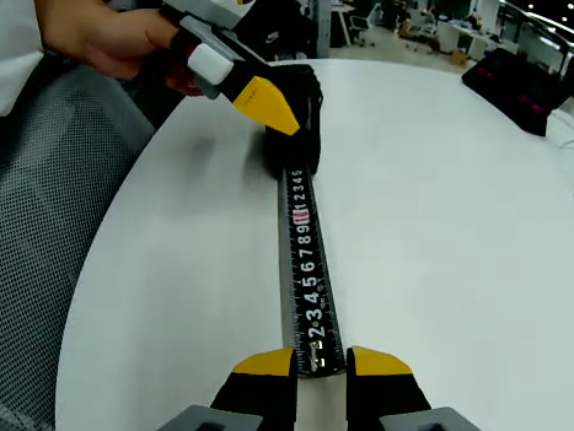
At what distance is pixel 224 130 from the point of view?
309 millimetres

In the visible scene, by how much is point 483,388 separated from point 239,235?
197 millimetres

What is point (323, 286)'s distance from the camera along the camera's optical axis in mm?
130

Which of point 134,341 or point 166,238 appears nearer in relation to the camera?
point 134,341

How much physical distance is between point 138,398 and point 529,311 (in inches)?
10.65

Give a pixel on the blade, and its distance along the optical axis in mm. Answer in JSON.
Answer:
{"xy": [304, 276], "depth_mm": 135}

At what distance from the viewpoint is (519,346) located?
10.2cm

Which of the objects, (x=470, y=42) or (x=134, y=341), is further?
(x=470, y=42)

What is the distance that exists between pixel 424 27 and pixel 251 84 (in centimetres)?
503.5

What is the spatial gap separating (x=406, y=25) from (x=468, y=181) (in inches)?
197.74

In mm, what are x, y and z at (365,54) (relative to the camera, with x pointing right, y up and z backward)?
(933, 2073, -2759)

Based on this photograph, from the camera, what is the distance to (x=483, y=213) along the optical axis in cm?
18.5

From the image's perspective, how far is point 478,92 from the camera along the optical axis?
38.9 centimetres

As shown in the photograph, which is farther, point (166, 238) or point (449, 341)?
point (166, 238)

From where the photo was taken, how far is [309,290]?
129 mm

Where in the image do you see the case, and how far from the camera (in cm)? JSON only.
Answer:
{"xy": [310, 143], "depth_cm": 21.2}

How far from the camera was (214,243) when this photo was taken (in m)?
0.188

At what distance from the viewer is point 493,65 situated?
0.357 meters

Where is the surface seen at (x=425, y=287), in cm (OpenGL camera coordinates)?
(8.9, -4.8, -14.8)
